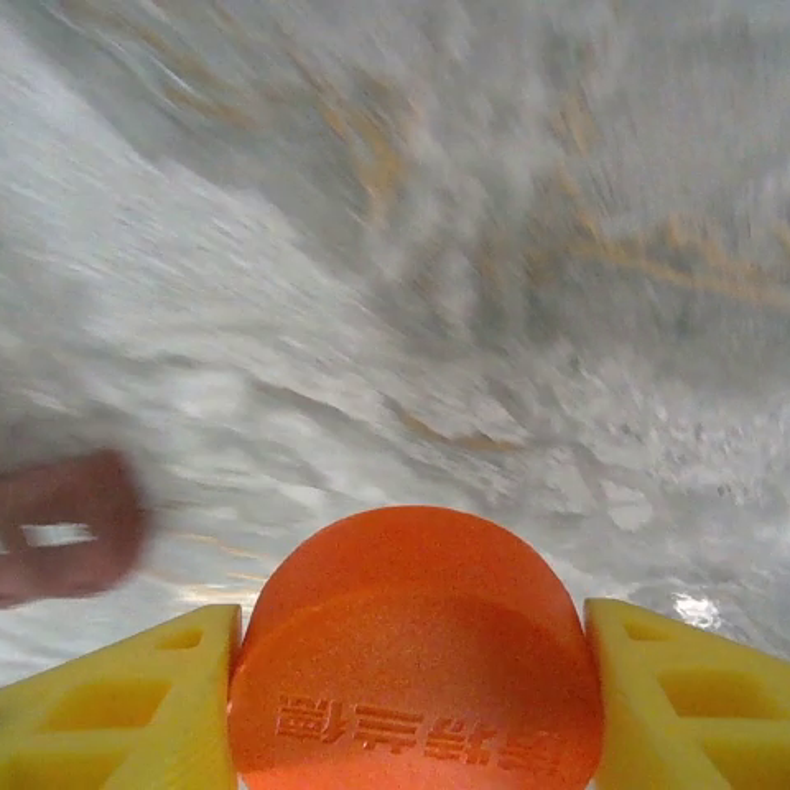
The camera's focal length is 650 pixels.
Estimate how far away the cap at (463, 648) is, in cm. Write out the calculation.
Physical size ≈ 4.3 cm
Opposite edges: (241, 648), (590, 648)
Apparent size = 590 − 241 = 349 px
Depth = focal length × physical size ÷ apparent size = 650 × 4.3 ÷ 349 = 8.0 cm
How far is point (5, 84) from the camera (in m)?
0.184
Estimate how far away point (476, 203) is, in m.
0.169
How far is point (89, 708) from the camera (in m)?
0.072
